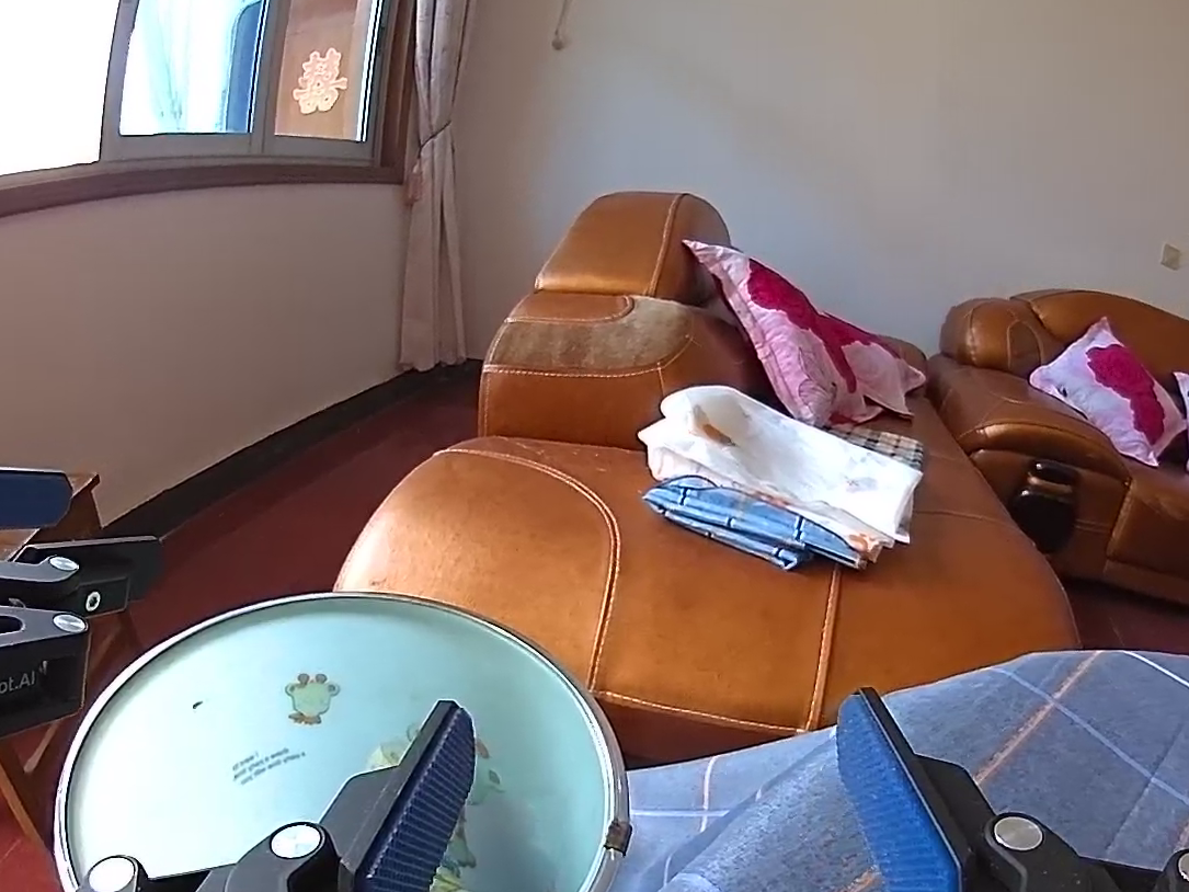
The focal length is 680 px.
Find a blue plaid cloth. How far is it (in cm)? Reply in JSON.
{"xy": [697, 504], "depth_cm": 87.0}
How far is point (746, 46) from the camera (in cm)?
202.8
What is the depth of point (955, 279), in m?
2.242
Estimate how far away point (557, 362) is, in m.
1.133
